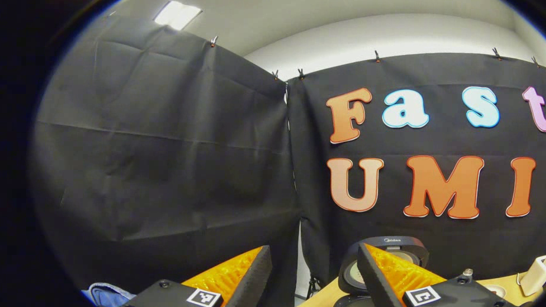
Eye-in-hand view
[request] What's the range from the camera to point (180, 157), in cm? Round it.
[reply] ~68 centimetres.
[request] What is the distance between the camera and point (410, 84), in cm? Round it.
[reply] ~71 centimetres.
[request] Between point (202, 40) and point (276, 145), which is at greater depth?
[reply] Point (276, 145).
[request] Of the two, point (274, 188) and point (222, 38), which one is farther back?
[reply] Point (222, 38).
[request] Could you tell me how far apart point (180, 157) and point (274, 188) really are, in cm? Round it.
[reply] ~55 centimetres.
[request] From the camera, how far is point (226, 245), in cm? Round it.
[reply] ~72 centimetres.
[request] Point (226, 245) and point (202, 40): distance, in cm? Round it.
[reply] ~113 centimetres.
